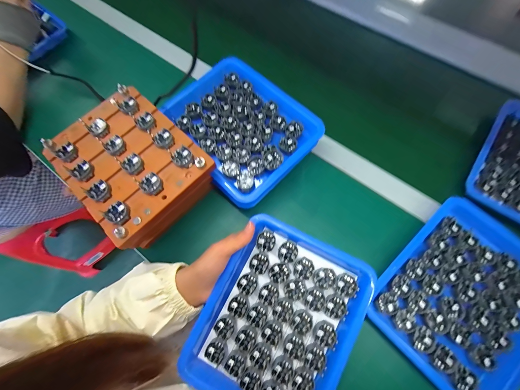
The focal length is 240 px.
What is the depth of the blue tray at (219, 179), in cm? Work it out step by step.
Endpoints: (191, 82), (284, 177)
True size ~ 20.7 cm
Size in the image = sqrt((284 - 191)**2 + (177 - 82)**2) = 133 px
Distance = focal length * true size / size in the image = 240 * 20.7 / 133 = 37.4 cm
